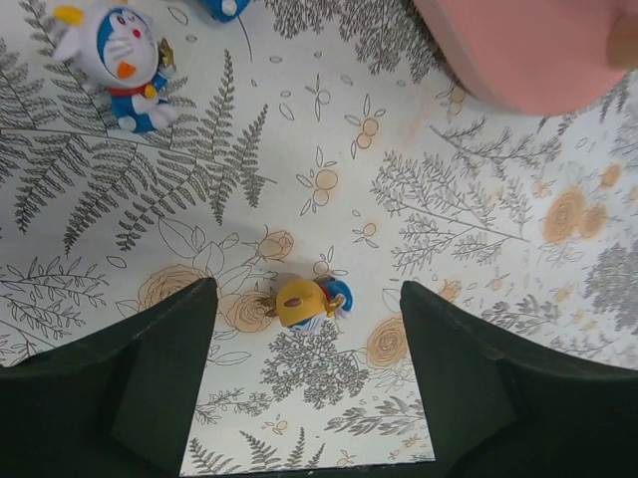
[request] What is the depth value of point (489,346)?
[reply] 8.4 cm.
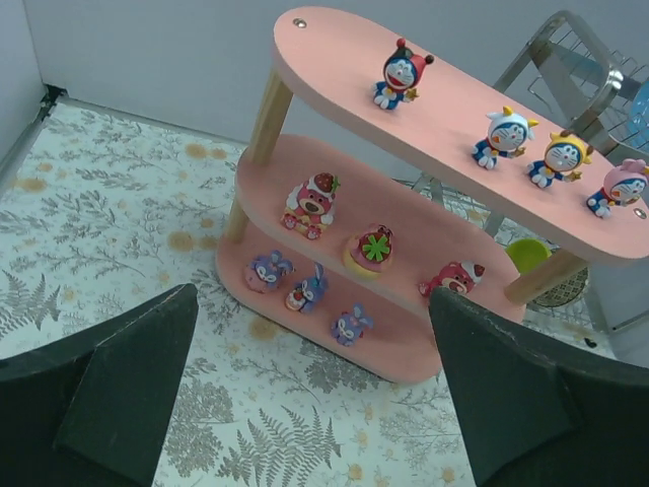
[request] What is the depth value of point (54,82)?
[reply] 68.6 cm.
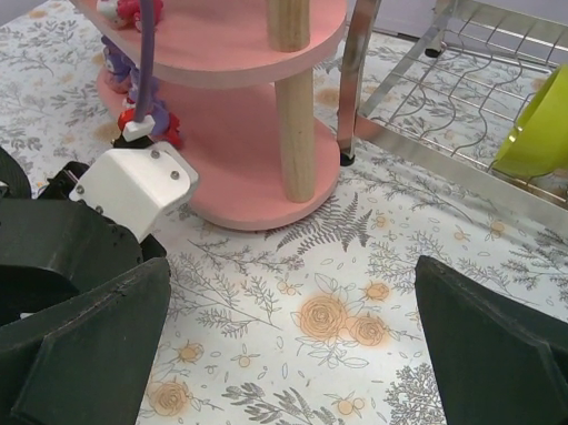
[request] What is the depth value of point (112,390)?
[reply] 10.5 cm.
